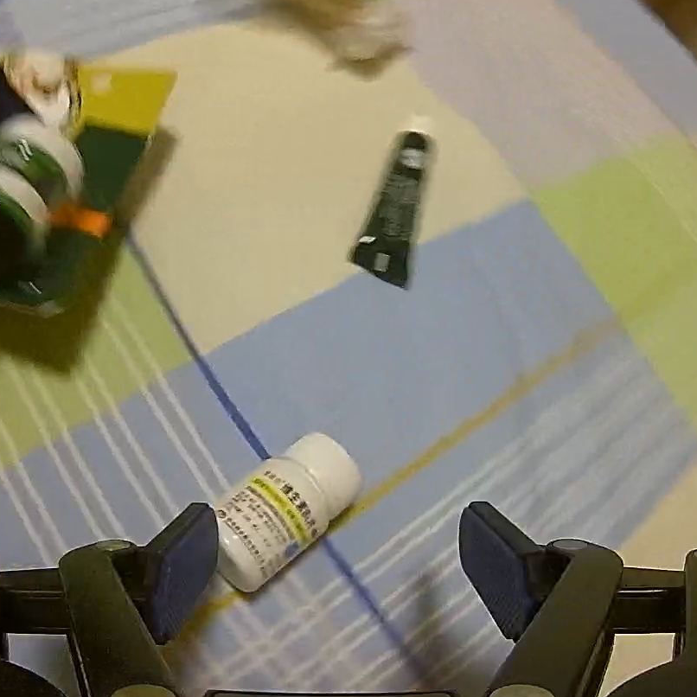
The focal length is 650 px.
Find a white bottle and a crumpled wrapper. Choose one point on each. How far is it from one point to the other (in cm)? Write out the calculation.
White bottle: pixel (288, 512), depth: about 17.1 cm
Crumpled wrapper: pixel (334, 13), depth: about 27.2 cm
Offset in the image plane: about 20.3 cm
Depth offset = 27.2 - 17.1 = 10.1 cm
Distance = sqrt(offset in the image plane^2 + depth offset^2) = sqrt(20.3^2 + 10.1^2) = 22.7 cm
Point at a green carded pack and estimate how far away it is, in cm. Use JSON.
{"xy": [100, 151], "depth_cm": 18.0}
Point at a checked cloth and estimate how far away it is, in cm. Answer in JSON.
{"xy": [593, 316], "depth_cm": 26.6}
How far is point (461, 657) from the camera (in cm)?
18.9
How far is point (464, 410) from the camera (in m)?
0.23
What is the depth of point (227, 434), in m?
0.20
